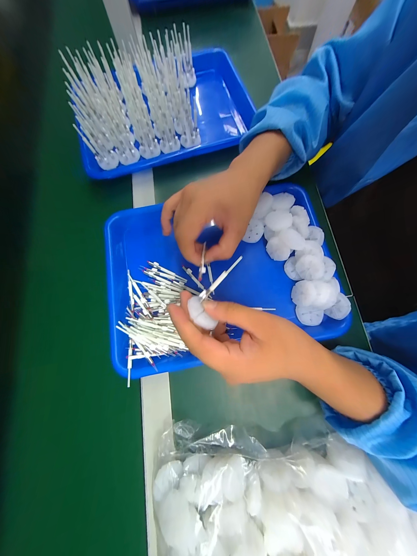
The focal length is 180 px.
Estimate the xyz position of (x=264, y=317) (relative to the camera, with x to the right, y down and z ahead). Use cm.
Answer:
(5.6, 3.9, 17.5)

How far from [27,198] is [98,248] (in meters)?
0.245

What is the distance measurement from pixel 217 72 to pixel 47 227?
2.235 feet

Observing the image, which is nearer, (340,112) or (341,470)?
(341,470)

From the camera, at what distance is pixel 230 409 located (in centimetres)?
24.7

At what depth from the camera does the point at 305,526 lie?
169 mm

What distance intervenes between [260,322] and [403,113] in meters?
0.255

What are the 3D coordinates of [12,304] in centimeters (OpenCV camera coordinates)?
(-66.3, 8.8, 59.2)

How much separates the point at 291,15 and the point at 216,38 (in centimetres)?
161.7

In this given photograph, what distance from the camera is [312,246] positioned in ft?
0.818

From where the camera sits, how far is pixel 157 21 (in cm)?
47.4

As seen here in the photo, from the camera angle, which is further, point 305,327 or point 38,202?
point 38,202

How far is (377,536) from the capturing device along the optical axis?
6.90 inches

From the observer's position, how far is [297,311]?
26.5cm

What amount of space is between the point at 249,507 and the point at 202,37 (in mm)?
927

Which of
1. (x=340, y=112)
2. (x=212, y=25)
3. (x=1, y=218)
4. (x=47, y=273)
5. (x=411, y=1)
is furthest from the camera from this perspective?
(x=47, y=273)

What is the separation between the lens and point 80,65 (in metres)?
0.303

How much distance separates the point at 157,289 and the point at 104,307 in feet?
2.025

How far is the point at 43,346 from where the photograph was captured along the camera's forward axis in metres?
0.618

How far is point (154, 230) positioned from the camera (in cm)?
29.0

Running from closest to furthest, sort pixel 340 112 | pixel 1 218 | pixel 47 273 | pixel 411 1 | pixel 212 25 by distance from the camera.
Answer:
1. pixel 411 1
2. pixel 340 112
3. pixel 212 25
4. pixel 1 218
5. pixel 47 273

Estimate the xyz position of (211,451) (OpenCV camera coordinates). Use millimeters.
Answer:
(4, 215, 217)
